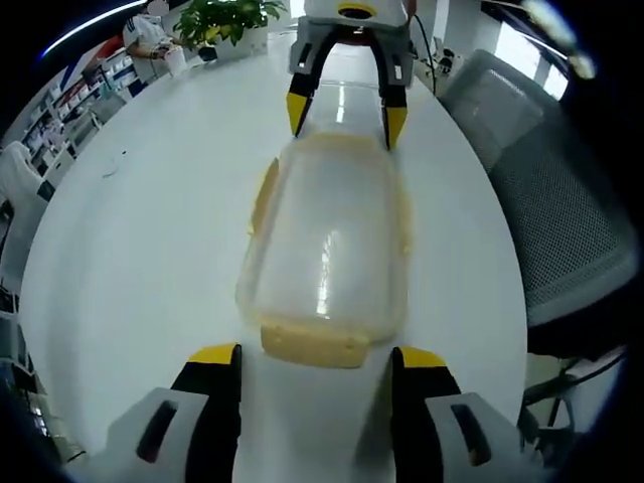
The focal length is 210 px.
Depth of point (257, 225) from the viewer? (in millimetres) about 161 mm
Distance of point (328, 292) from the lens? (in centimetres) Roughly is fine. about 14 cm
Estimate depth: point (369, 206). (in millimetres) about 167 mm
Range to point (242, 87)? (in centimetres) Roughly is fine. about 31 cm
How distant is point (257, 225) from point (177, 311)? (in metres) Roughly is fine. about 0.09 m
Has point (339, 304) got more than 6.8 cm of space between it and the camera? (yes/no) yes
